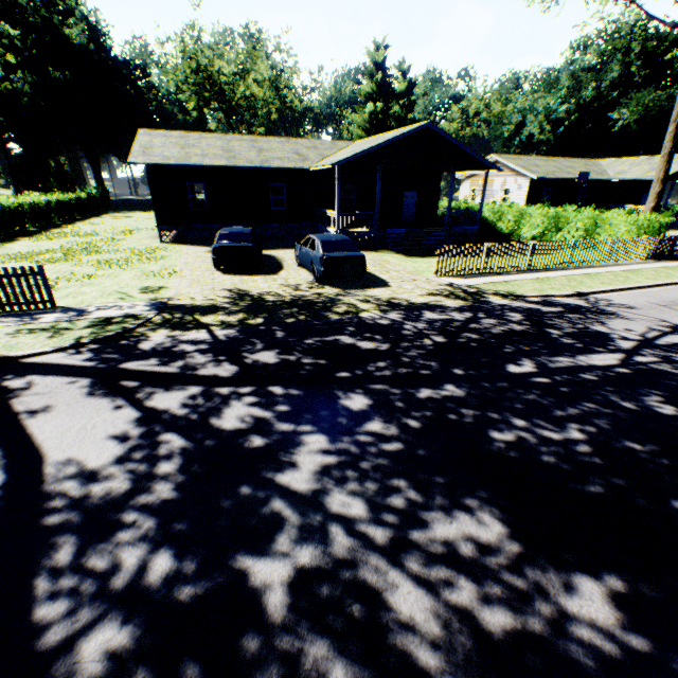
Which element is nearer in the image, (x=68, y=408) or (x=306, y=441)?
(x=306, y=441)

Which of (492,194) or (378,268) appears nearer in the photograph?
(378,268)

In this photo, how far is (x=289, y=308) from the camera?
10.2m

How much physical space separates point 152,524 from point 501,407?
537cm

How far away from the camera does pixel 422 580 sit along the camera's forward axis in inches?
128

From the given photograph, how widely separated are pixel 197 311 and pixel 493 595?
9.23 m

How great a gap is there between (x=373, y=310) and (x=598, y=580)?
304 inches

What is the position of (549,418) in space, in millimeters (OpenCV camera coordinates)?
(3446, 1311, 5555)

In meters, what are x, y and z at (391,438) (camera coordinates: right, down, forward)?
(0.79, 1.48, 5.08)

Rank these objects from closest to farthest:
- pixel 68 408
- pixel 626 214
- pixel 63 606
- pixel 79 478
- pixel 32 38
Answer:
pixel 63 606, pixel 79 478, pixel 68 408, pixel 626 214, pixel 32 38

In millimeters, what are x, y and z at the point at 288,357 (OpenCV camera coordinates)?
(-1096, 404, 7387)

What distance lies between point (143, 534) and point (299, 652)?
2031mm

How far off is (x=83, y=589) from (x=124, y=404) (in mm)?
3145

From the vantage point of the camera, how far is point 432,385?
254 inches

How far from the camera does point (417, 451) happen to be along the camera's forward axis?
4824mm

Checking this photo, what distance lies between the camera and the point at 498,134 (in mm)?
58500

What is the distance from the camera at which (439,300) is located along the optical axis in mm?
11219

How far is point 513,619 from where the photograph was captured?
9.75 feet

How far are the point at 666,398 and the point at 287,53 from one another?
267 ft

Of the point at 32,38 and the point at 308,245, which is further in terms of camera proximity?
the point at 32,38

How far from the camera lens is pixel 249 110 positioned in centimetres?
5644

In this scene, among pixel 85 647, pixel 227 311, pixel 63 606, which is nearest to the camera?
pixel 85 647

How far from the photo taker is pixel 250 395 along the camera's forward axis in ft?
19.8
